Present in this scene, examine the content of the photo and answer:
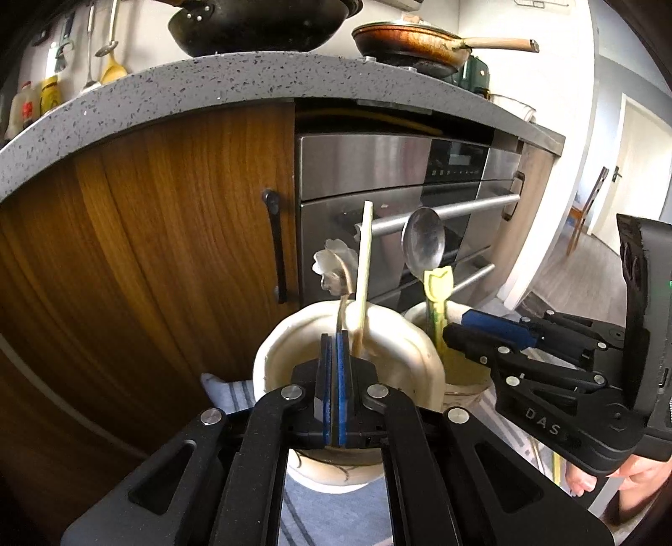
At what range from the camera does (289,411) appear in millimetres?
72

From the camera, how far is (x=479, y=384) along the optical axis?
14.4cm

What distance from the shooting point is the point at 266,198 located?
0.763 ft

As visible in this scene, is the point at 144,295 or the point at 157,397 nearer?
the point at 144,295

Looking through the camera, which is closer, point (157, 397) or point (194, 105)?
point (194, 105)

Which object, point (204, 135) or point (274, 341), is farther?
point (204, 135)

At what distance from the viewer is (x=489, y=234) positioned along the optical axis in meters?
0.595

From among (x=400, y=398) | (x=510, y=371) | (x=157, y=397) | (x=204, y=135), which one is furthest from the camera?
(x=157, y=397)

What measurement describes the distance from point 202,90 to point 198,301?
0.220 meters

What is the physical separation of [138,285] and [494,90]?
1291mm

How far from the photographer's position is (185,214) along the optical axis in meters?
0.206

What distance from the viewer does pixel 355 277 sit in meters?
0.127

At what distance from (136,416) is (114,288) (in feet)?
0.928

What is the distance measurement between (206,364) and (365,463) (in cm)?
31.7

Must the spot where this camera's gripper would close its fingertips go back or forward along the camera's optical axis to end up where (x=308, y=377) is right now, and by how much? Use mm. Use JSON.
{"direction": "back", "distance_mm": 42}

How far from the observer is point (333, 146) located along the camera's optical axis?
248 mm

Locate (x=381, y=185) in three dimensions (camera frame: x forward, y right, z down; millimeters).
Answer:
(314, 57, -118)

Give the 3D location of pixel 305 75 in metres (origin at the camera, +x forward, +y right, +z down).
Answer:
(0.162, -0.025, -0.164)

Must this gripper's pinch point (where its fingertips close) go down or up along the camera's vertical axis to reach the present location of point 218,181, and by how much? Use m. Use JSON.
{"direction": "up", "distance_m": 0.122}

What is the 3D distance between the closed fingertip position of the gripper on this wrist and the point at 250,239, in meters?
0.177

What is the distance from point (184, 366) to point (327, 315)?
0.984 feet

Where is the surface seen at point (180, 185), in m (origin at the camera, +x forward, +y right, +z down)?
(0.188, -0.137, -0.082)

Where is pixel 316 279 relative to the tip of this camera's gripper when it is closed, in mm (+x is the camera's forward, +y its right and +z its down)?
(228, -27, -33)

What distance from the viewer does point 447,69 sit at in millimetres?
438

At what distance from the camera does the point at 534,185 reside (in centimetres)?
72.7

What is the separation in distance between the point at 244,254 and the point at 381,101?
216 mm

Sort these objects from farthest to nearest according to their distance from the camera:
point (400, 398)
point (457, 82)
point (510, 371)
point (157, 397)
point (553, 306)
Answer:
point (553, 306) → point (457, 82) → point (157, 397) → point (510, 371) → point (400, 398)
